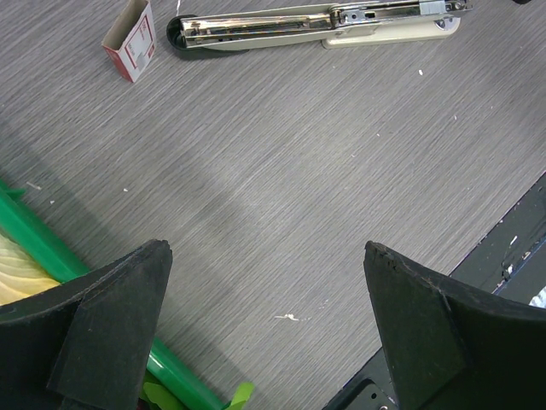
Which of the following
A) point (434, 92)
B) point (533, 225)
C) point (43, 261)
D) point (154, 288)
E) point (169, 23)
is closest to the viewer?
point (154, 288)

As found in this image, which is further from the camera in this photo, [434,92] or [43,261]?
[434,92]

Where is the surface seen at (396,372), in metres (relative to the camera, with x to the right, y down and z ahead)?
(0.041, 0.056, 0.112)

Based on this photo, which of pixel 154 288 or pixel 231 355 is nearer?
pixel 154 288

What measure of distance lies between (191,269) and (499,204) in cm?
34.4

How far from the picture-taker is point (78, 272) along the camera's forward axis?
22.1 cm

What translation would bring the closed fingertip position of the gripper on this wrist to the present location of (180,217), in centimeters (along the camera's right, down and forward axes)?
(-7.8, -0.9, 14.2)

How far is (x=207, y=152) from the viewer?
0.293m

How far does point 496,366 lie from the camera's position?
6.4 cm

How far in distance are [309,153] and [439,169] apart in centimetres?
14.8

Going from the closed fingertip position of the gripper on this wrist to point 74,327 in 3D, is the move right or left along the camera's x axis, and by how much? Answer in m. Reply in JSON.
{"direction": "left", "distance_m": 0.042}

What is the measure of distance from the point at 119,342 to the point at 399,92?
332mm

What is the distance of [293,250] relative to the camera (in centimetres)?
31.9

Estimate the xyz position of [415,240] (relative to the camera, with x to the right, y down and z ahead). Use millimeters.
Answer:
(149, 35, 352)

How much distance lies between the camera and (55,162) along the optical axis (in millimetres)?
264

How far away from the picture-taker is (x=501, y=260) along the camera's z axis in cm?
38.3

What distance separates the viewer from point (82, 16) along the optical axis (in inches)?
10.30

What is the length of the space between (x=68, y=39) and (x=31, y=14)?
2.9 centimetres

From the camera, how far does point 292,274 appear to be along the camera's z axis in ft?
1.051

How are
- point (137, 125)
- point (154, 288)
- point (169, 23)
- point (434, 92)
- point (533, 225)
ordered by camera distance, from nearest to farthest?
1. point (154, 288)
2. point (169, 23)
3. point (137, 125)
4. point (434, 92)
5. point (533, 225)

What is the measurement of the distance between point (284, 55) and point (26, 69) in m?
0.209

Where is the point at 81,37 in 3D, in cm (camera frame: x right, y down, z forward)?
(-15.2, -13.4, 26.2)

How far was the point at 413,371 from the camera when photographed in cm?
9.9

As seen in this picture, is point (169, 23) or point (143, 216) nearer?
point (169, 23)

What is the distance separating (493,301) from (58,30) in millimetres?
326

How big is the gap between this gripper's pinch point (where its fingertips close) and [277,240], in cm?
16.6

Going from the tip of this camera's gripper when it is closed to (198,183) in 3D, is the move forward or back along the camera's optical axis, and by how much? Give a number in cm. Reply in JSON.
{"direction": "forward", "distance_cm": 14.3}
